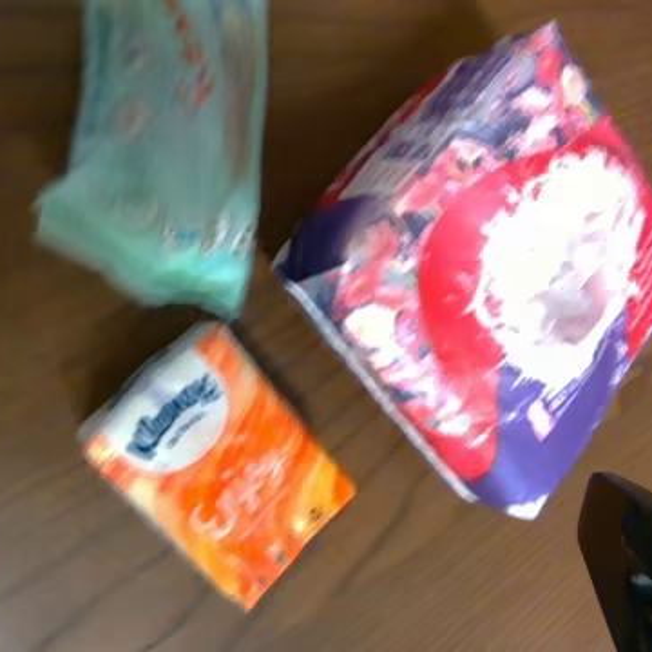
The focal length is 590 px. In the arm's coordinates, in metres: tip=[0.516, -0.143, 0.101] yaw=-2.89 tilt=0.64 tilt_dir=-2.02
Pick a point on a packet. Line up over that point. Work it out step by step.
Packet: at (198, 442)
Going straight down, the gripper lands at: (151, 461)
Offset right in the picture ≈ 0.013 m
Offset up in the picture ≈ 0.005 m
Picture right, in the arm's axes = (cos(yaw), sin(yaw)) = (cos(-2.89), sin(-2.89)) = (-0.969, -0.249)
Picture up, in the arm's axes = (-sin(yaw), cos(yaw)) = (0.249, -0.969)
Move = offset right · picture right + offset up · picture up = 0.013 · (-0.969, -0.249) + 0.005 · (0.249, -0.969) = (-0.011, -0.008) m
Target = tip + move = (0.516, -0.143) + (-0.011, -0.008) = (0.505, -0.151) m
Distance to move = √((-0.011)² + (-0.008)²) = 0.014 m
Already lined up (within 0.02 m)? 0.014 < 0.02, so yes
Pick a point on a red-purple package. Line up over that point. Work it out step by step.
Red-purple package: at (484, 263)
Going straight down, the gripper lands at: (151, 461)
Offset right in the picture ≈ 0.091 m
Offset up in the picture ≈ 0.057 m
Picture right, in the arm's axes = (cos(yaw), sin(yaw)) = (cos(-2.89), sin(-2.89)) = (-0.969, -0.249)
Picture up, in the arm's axes = (-sin(yaw), cos(yaw)) = (0.249, -0.969)
Move = offset right · picture right + offset up · picture up = 0.091 · (-0.969, -0.249) + 0.057 · (0.249, -0.969) = (-0.074, -0.078) m
Target = tip + move = (0.516, -0.143) + (-0.074, -0.078) = (0.442, -0.221) m
Distance to move = √((-0.074)² + (-0.078)²) = 0.108 m
Already lined up (within 0.02 m)? 0.108 ≥ 0.02, so no
